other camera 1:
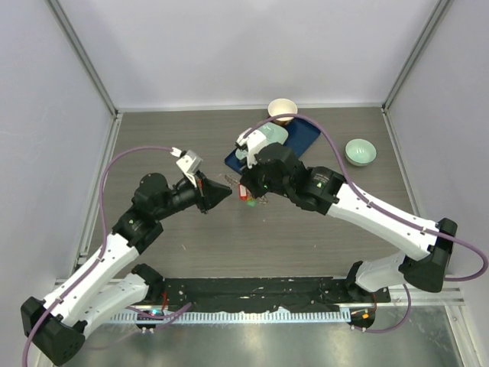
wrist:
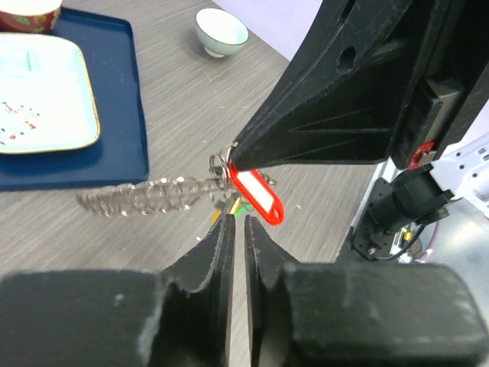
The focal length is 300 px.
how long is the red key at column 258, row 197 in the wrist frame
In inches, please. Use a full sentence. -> The longest visible dimension of the red key at column 258, row 197 in the wrist frame is 1.5 inches.
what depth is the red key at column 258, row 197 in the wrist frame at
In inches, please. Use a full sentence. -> The z-distance from the camera to the red key at column 258, row 197 in the wrist frame is 6.7 inches.
